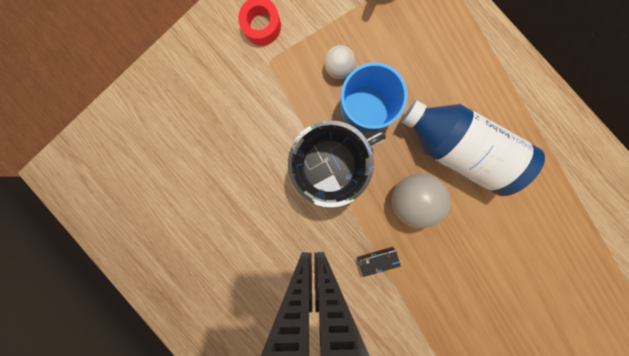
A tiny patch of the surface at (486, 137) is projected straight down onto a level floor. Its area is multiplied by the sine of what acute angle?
~84°
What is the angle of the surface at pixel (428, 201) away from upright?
~82°
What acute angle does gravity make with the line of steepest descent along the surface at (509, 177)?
~55°
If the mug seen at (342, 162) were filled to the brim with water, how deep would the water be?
~7.8 cm
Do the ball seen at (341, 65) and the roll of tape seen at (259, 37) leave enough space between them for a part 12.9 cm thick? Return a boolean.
False
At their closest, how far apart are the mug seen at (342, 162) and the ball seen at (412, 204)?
~4.2 cm
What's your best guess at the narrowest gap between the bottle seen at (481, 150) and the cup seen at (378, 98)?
~1.0 cm
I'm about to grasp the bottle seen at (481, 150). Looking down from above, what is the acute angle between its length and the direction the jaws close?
~31°
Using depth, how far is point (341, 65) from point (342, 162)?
~12.2 cm
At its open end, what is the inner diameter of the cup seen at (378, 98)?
~6.7 cm
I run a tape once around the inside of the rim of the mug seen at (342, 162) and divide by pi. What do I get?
~8.3 cm
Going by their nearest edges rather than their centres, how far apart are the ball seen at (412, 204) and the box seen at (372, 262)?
~3.9 cm
